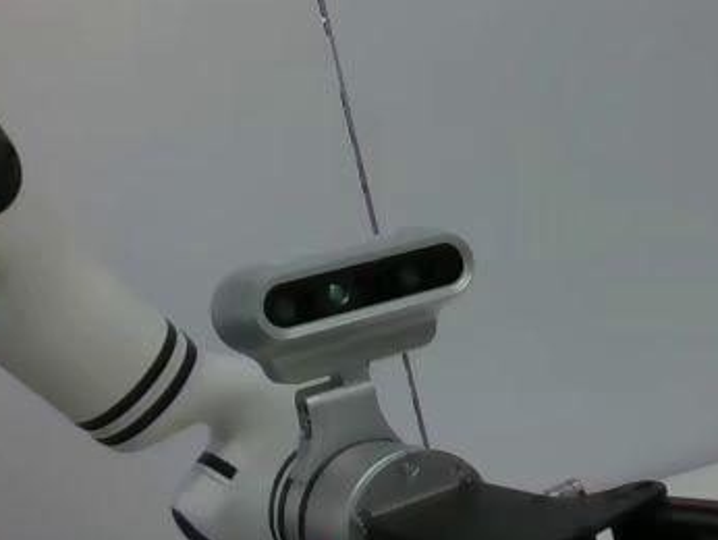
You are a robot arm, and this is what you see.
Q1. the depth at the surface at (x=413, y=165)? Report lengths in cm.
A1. I'd estimate 90.0 centimetres.

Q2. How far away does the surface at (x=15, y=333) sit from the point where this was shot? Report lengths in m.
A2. It's about 0.534 metres away.

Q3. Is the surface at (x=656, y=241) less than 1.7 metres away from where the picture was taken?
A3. yes

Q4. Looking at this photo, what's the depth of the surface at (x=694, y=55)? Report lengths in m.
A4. Maybe 0.915 metres.

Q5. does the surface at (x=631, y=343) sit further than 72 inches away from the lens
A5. no

